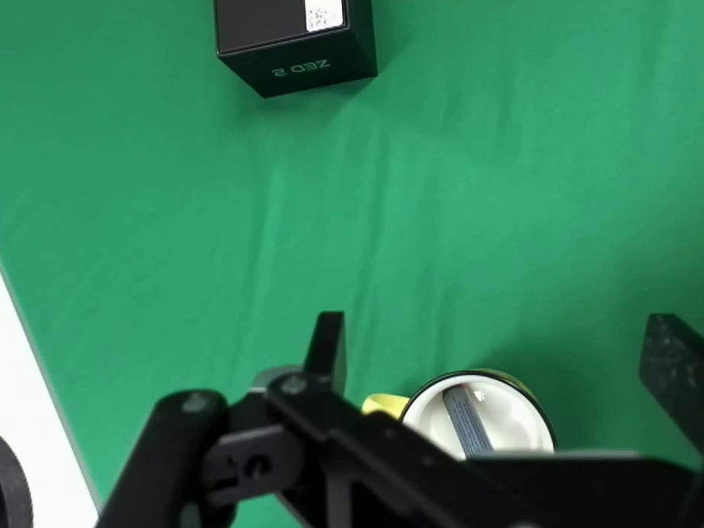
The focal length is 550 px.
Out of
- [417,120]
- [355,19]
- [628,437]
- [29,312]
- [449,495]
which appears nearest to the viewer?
[449,495]

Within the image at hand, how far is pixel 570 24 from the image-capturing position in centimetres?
40.2

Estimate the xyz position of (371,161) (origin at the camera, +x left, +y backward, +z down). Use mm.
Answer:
(-16, -443, -82)

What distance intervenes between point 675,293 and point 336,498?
349 mm

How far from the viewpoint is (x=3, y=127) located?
0.57 m

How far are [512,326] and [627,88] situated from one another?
0.626 ft

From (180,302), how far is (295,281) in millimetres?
107

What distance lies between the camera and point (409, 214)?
1.410 feet

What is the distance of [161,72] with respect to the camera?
0.51 m

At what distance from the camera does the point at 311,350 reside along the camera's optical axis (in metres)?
0.14

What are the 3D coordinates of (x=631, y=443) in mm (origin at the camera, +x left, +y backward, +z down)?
(-191, -365, 123)

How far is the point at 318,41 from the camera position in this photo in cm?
39.0

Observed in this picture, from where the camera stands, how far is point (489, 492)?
0.07 m

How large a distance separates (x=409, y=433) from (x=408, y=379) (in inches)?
13.09

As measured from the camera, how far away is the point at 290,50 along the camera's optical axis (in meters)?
0.40

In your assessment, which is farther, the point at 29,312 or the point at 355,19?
the point at 29,312

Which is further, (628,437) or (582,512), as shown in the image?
(628,437)

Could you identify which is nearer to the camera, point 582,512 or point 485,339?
point 582,512

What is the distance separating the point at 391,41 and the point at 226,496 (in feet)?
1.33

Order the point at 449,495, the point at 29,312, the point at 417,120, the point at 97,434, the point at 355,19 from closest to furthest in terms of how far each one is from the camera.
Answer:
the point at 449,495, the point at 355,19, the point at 417,120, the point at 97,434, the point at 29,312

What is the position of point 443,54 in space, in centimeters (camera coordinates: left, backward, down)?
(-7.2, -43.1, -16.4)

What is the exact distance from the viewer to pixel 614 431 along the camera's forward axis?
1.210 feet

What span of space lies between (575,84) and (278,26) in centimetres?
21.8
